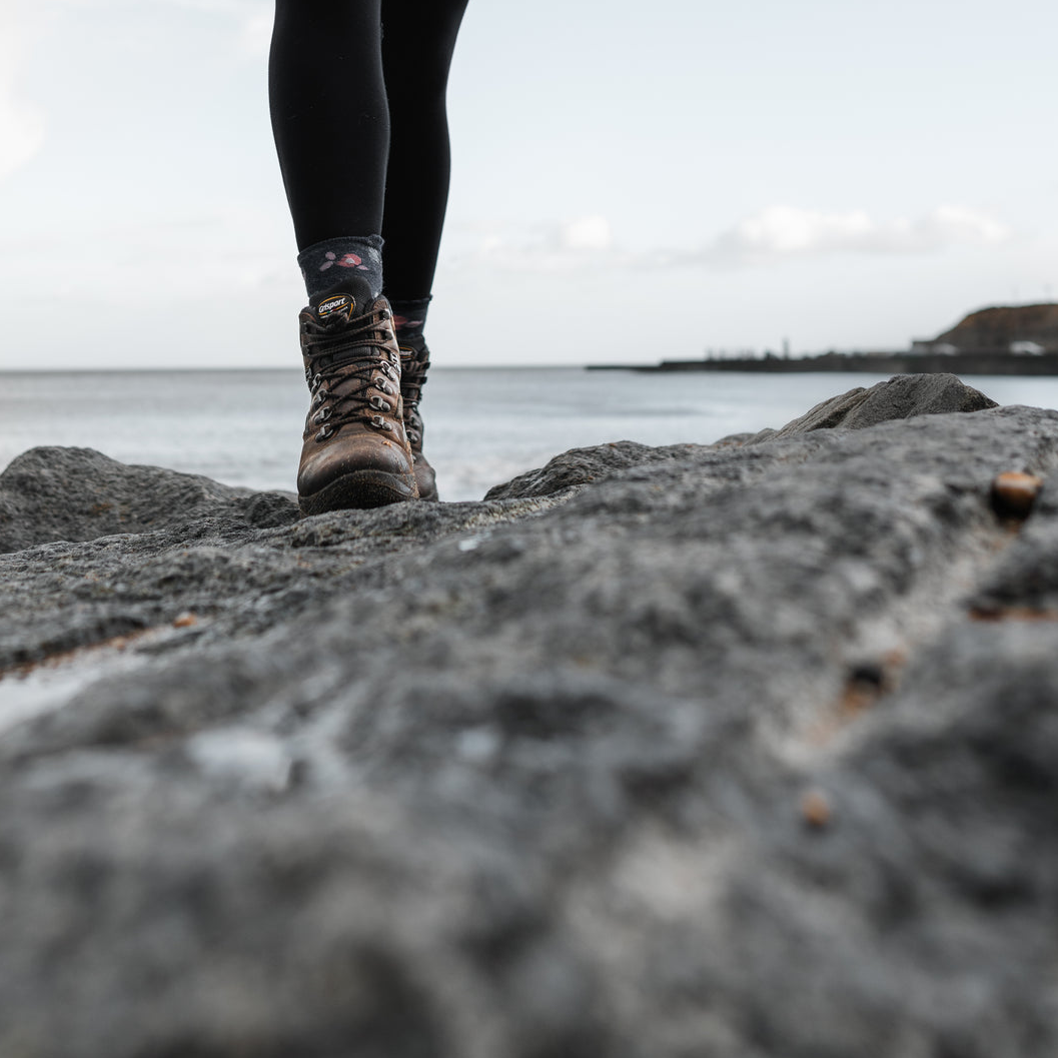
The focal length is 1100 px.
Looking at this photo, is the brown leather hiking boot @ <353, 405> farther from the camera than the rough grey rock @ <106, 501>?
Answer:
No.
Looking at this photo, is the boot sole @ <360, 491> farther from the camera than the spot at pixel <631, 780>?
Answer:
Yes.
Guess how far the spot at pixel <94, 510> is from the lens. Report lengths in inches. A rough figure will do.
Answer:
58
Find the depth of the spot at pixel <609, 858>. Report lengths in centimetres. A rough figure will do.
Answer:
37
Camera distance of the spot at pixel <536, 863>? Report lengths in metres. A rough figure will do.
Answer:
0.36
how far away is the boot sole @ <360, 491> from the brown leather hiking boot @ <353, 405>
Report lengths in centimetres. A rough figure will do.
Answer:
8
